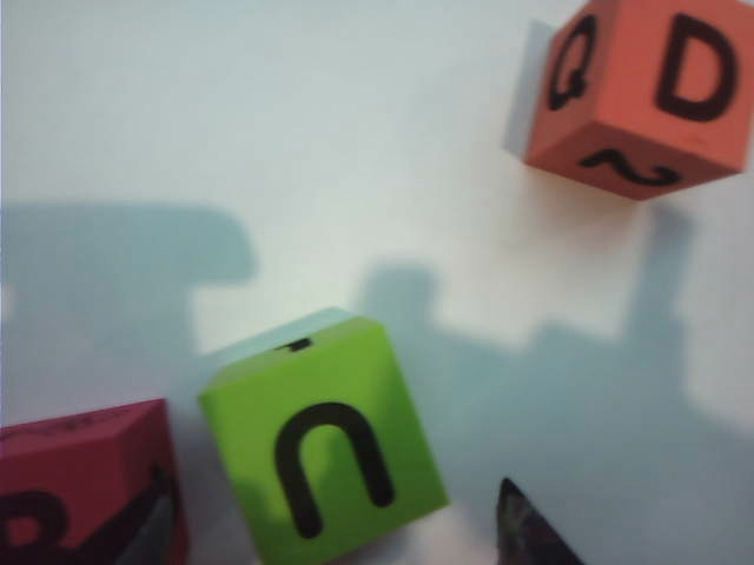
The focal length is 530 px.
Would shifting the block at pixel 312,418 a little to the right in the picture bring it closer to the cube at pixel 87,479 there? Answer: no
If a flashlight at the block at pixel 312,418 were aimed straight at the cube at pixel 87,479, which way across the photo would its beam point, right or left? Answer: left
